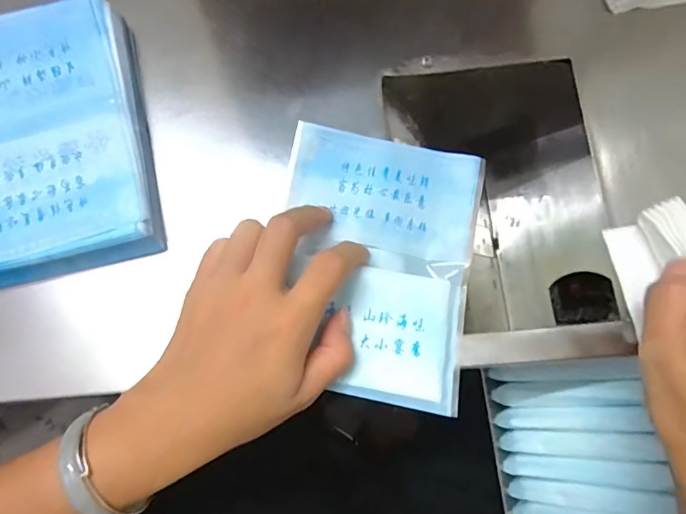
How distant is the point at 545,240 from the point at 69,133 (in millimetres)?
393

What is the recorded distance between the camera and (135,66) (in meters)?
0.29

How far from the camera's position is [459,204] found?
0.929 feet

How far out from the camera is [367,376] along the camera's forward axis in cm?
25.0

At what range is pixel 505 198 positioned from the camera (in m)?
0.45

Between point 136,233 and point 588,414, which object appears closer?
point 136,233

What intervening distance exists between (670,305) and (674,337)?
16mm

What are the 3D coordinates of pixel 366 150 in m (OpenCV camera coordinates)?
(0.015, -0.069, 0.288)

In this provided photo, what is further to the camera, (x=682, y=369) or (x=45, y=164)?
(x=45, y=164)

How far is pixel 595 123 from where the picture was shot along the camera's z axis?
1.365ft

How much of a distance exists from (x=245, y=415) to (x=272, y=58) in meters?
0.23

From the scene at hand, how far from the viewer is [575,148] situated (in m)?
0.41

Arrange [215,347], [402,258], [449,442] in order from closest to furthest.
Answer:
[215,347]
[402,258]
[449,442]

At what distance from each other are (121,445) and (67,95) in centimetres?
21.2

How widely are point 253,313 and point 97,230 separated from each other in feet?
0.36

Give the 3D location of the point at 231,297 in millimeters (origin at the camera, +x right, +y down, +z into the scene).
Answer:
(-57, 21, 223)

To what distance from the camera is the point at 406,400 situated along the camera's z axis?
248 millimetres

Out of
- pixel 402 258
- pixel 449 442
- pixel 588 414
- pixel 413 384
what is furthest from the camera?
pixel 449 442

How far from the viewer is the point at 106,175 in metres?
0.25

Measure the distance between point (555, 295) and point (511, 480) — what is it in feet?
0.53

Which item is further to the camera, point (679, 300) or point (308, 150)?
point (308, 150)

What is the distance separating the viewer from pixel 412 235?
0.28 metres

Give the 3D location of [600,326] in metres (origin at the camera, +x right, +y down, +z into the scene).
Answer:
(0.151, 0.041, 0.271)
